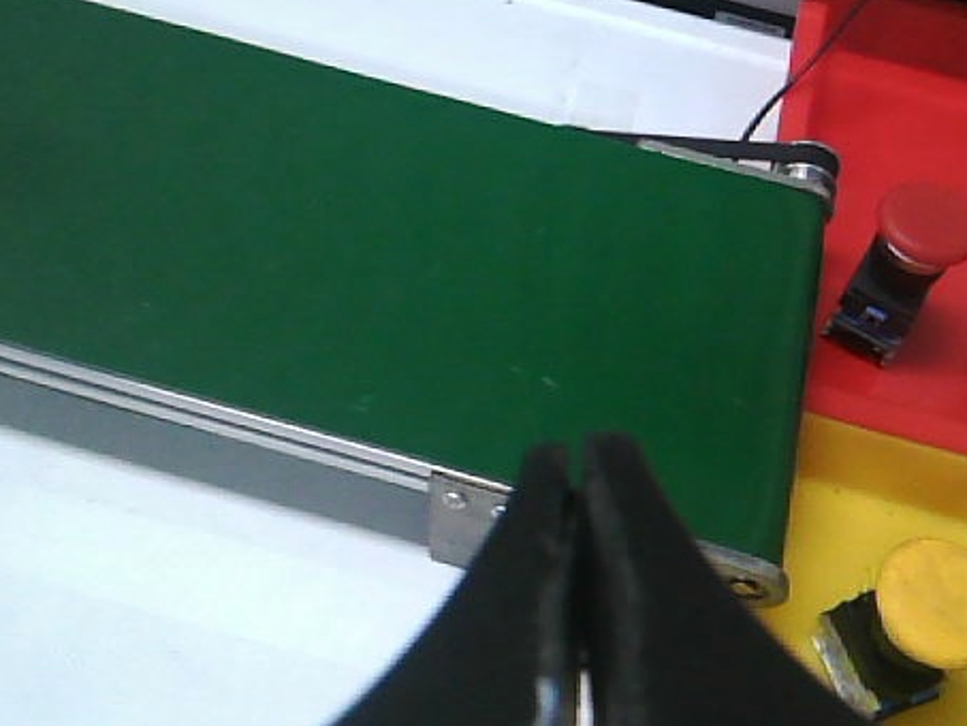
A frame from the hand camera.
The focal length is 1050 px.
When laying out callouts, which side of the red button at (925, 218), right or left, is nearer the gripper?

Left

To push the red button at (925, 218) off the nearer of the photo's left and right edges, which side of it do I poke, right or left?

Left

